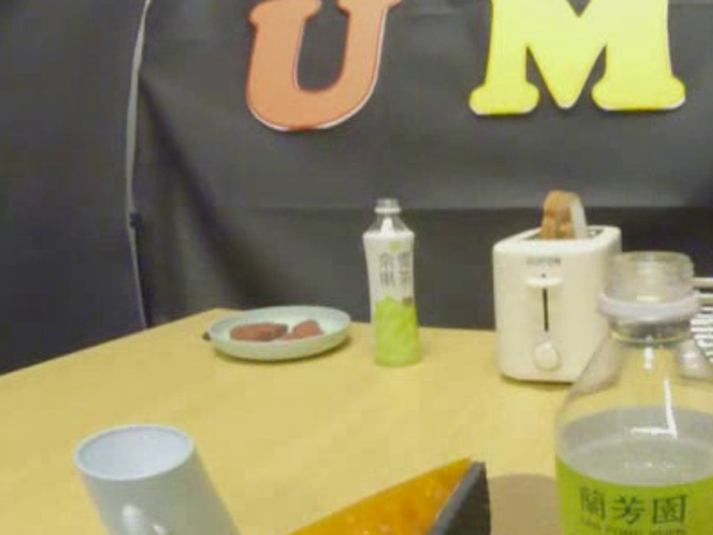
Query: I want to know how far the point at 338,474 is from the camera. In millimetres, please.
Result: 424
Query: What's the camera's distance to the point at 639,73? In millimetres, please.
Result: 739
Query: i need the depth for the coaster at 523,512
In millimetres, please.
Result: 335
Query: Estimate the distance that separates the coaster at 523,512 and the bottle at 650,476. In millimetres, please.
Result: 228
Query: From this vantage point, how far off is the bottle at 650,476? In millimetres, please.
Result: 137
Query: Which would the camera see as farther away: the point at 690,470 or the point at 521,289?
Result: point at 521,289
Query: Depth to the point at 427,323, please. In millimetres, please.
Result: 944
